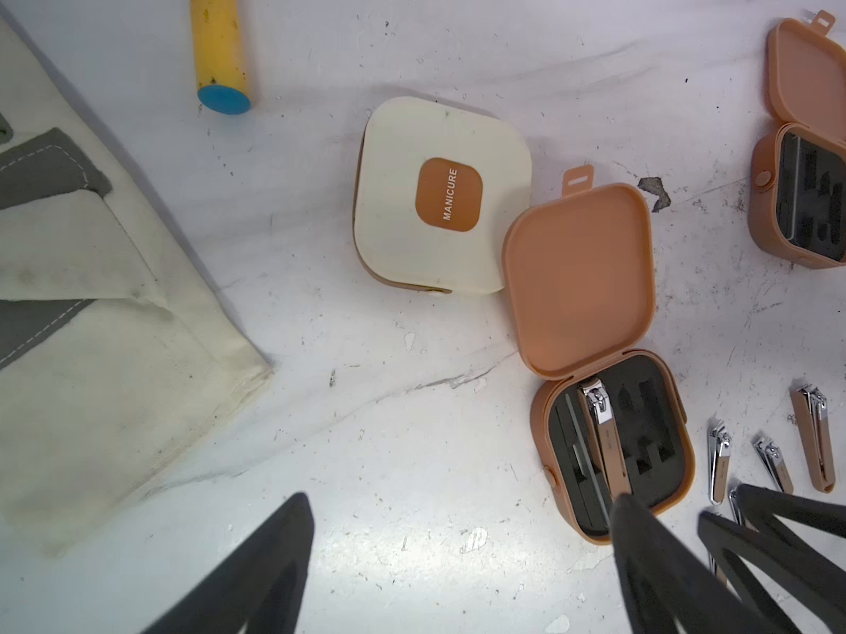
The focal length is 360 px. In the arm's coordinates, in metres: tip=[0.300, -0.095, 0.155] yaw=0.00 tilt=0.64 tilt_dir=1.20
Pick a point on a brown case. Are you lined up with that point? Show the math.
Brown case: pixel (578, 267)
Going straight down, the gripper lands at: (411, 424)
Error right in the image ≈ 0.105 m
Error up in the image ≈ 0.095 m
Image right, in the arm's axes = (cos(yaw), sin(yaw)) = (cos(0.00), sin(0.00)) = (1.000, 0.000)
Image up, in the arm's axes = (-sin(yaw), cos(yaw)) = (0.000, 1.000)
Move = error right × image right + error up × image up = 0.105 × (1.000, 0.000) + 0.095 × (0.000, 1.000) = (0.105, 0.095) m
Target = tip + move = (0.300, -0.095) + (0.105, 0.095) = (0.405, 0.000) m
Length of the move = √(0.105² + 0.095²) = 0.142 m
Lined up (within 0.02 m)? 0.142 ≥ 0.02, so no
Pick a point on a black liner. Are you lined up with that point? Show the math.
Black liner: pixel (821, 194)
Going straight down, the gripper lands at: (411, 424)
Error right in the image ≈ 0.366 m
Error up in the image ≈ 0.175 m
Image right, in the arm's axes = (cos(yaw), sin(yaw)) = (cos(0.00), sin(0.00)) = (1.000, 0.000)
Image up, in the arm's axes = (-sin(yaw), cos(yaw)) = (0.000, 1.000)
Move = error right × image right + error up × image up = 0.366 × (1.000, 0.000) + 0.175 × (0.000, 1.000) = (0.366, 0.175) m
Target = tip + move = (0.300, -0.095) + (0.366, 0.175) = (0.666, 0.080) m
Length of the move = √(0.366² + 0.175²) = 0.406 m
Lined up (within 0.02 m)? 0.406 ≥ 0.02, so no
